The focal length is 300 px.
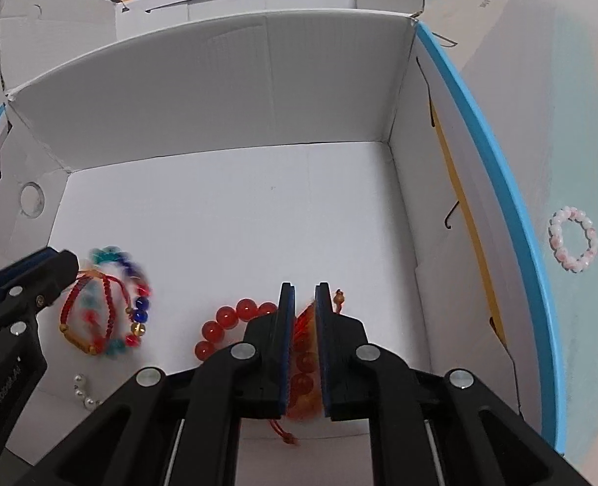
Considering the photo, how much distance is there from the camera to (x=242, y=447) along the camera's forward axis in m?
0.16

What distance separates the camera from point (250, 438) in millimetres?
160

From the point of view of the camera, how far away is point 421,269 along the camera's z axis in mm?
185

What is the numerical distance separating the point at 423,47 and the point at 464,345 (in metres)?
0.16

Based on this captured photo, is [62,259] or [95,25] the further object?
[95,25]

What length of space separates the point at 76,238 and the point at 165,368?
5.79 inches

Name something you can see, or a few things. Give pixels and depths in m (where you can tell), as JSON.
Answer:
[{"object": "open white cardboard box", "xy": [209, 95], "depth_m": 0.192}, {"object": "short pearl strand", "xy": [81, 392]}, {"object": "red cord bracelet", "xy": [303, 330]}, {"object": "multicoloured bead bracelet", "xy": [121, 297]}, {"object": "pink bead bracelet", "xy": [573, 239]}]

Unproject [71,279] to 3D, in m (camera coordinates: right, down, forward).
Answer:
(-0.119, 0.022, 0.124)

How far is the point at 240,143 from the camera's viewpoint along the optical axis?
0.24m

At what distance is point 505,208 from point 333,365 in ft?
0.26

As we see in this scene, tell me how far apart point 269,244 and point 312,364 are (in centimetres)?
8.7

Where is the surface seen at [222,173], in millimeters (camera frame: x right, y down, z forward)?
(-63, -56, 237)

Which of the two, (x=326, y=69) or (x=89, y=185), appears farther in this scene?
(x=89, y=185)

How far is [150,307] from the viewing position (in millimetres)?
196

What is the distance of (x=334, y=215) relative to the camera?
217 mm

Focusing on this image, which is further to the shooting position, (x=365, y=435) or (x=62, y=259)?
(x=365, y=435)

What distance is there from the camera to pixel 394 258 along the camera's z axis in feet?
0.66

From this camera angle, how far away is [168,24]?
30.3 centimetres
